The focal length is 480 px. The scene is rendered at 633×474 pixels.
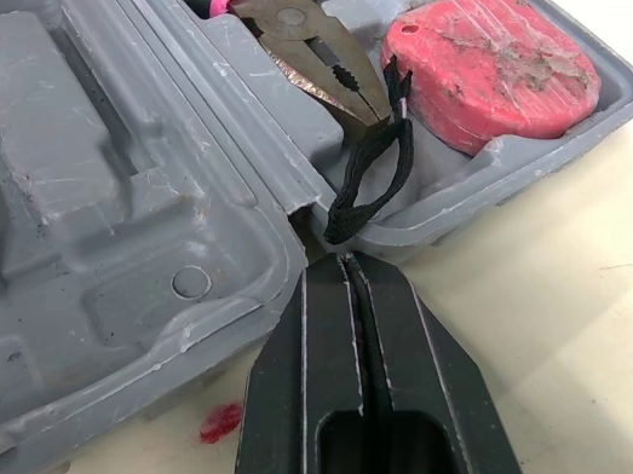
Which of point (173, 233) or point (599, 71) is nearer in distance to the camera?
point (173, 233)

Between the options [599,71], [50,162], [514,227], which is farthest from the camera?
[599,71]

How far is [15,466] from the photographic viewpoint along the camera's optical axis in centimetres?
6.7

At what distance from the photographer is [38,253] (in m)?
0.092

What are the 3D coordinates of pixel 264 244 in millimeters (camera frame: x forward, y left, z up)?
(95, 11, -2)

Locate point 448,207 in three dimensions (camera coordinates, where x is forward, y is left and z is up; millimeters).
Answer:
(111, -30, 7)

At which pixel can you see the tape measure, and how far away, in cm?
(491, 65), 13.5 cm

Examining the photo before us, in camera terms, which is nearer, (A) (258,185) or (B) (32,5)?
(A) (258,185)

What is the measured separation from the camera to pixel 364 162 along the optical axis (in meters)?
0.110

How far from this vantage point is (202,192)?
105 millimetres

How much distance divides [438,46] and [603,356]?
92 mm

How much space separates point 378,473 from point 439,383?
1.5 cm

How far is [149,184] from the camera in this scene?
10.4 cm

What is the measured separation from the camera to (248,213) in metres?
0.099

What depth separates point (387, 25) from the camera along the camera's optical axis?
14.5cm

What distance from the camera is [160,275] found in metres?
0.097

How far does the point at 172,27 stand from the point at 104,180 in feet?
0.163

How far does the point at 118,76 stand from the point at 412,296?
89 mm
